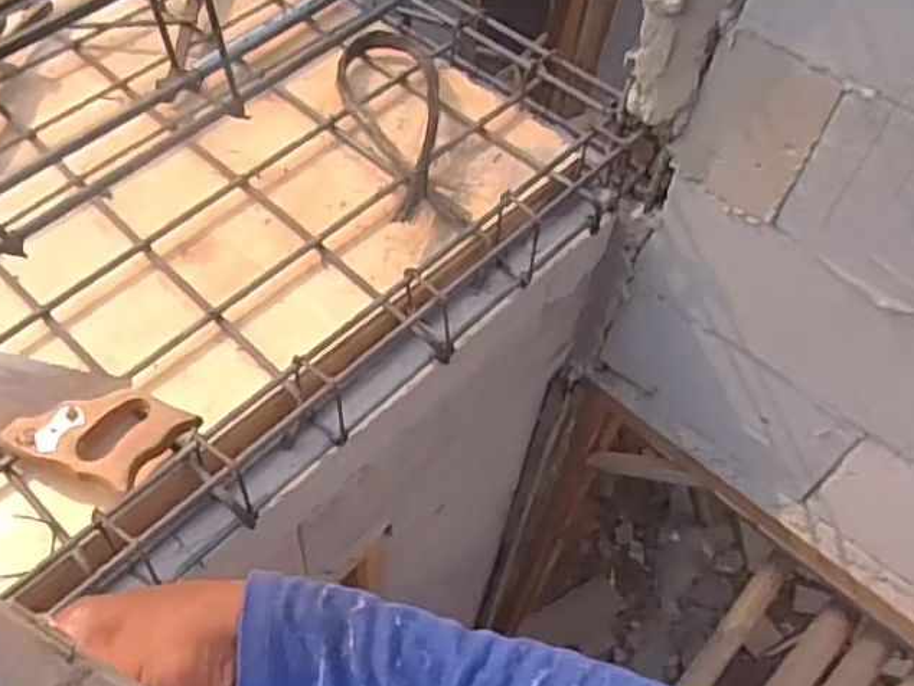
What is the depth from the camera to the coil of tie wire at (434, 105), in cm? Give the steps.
Edges: (375, 29), (414, 219)
Actual size across the line of sight: about 26.5 cm
Size in the image = sqrt((414 - 375)^2 + (219 - 29)^2) = 194 px
Focal length: about 840 px
Distance = focal length * actual size / size in the image = 840 * 26.5 / 194 = 114.7 cm
